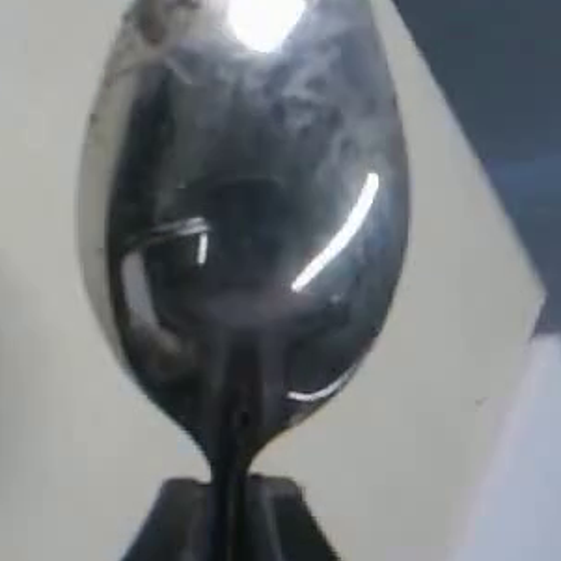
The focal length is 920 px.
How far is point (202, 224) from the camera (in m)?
0.110
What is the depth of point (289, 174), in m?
0.110
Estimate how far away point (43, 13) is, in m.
0.382
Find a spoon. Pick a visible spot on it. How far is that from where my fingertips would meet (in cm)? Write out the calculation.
Where the fingertips would meet: at (230, 543), depth ~ 12.0 cm
Spoon: at (246, 179), depth ~ 11.0 cm
Ahead = object depth - fingertip depth = 11.0 - 12.0 = -1.0 cm
Right of the fingertips ~ 0.2 cm
Down from the fingertips ~ -4.6 cm
Distance = sqrt(ahead**2 + right**2 + down**2) = sqrt((-1.0)**2 + 0.2**2 + (-4.6)**2) = 4.7 cm
